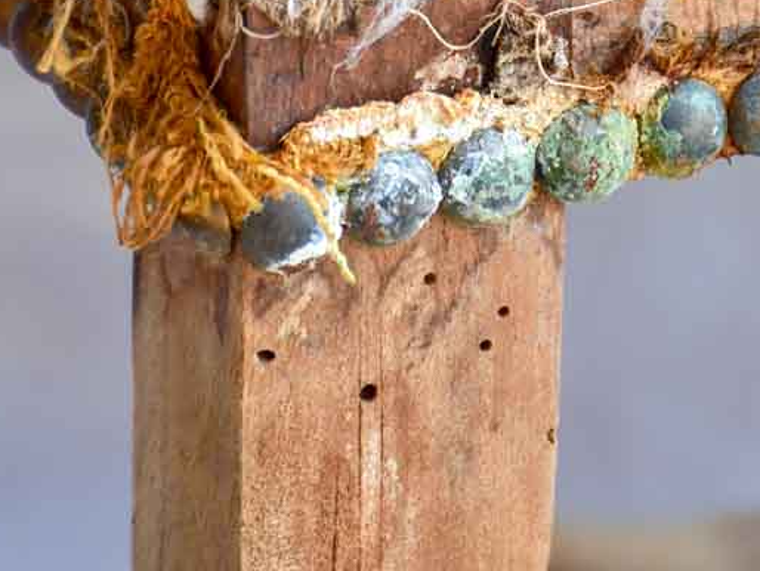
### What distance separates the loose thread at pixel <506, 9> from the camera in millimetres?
approx. 547 mm

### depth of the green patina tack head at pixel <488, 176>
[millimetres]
approx. 549 mm

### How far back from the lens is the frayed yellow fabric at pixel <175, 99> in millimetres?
approx. 543 mm

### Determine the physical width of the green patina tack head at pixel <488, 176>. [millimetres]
approx. 13 mm

